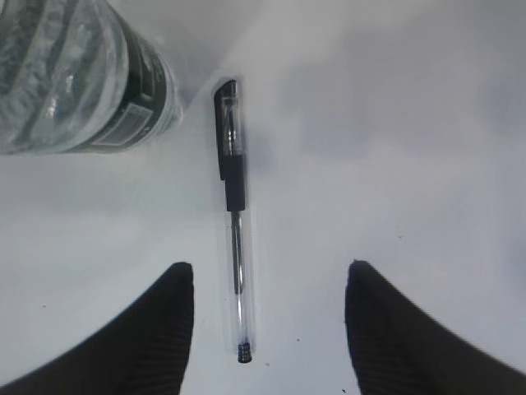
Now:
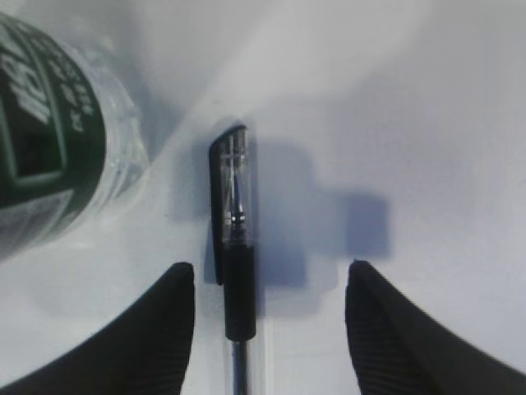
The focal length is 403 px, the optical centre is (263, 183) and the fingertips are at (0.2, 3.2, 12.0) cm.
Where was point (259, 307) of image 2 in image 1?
[247, 194]
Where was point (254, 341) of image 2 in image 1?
[245, 216]
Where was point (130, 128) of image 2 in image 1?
[173, 92]
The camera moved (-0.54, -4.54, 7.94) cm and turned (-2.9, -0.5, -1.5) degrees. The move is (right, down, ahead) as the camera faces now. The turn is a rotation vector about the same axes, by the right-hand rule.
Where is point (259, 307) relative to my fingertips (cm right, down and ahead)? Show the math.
Same point in image 1: (247, 194)
Lens distortion: small
Corrected for the turn = (247, 194) rotated by (2.9, 0.5, 1.5) degrees = (251, 173)
Shift in y = 173 - 307 = -134 px
Pixels from centre = 173 - 183 = -10 px
Depth = (focal length · move down - pixels from centre · move ahead) / shift = (403 · (-4.54) - (-10) · 7.94) / (-134) = (-1829.62 - (-79.4)) / (-134) = -1750.22 / (-134) = 13.1 cm
Right of the camera = (x - centre x) · depth / focal length = (259 - 263) · 13.1 / 403 = -0.1 cm
Down from the camera = (y - centre y) · depth / focal length = (307 - 183) · 13.1 / 403 = 4.0 cm
Offset = (right, down, depth) - fingertips = (-0.1, 4.0, 13.1) - (0.2, 3.2, 12.0) = (-0.3, 0.8, 1.1) cm
Is that point where the fingertips would close? maybe
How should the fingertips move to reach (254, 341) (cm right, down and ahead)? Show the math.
Same point in image 1: (245, 216)
Lens distortion: small
Corrected for the turn = (245, 216) rotated by (2.9, 0.5, 1.5) degrees = (248, 195)
Shift in y = 195 - 341 = -146 px
Pixels from centre = 195 - 183 = 12 px
Depth = (focal length · move down - pixels from centre · move ahead) / shift = (403 · (-4.54) - 12 · 7.94) / (-146) = (-1829.62 - 95.28) / (-146) = -1924.9 / (-146) = 13.2 cm
Right of the camera = (x - centre x) · depth / focal length = (254 - 263) · 13.2 / 403 = -0.3 cm
Down from the camera = (y - centre y) · depth / focal length = (341 - 183) · 13.2 / 403 = 5.2 cm
Offset = (right, down, depth) - fingertips = (-0.3, 5.2, 13.2) - (0.2, 3.2, 12.0) = (-0.5, 2.0, 1.2) cm
Is that point where the fingertips would close? no
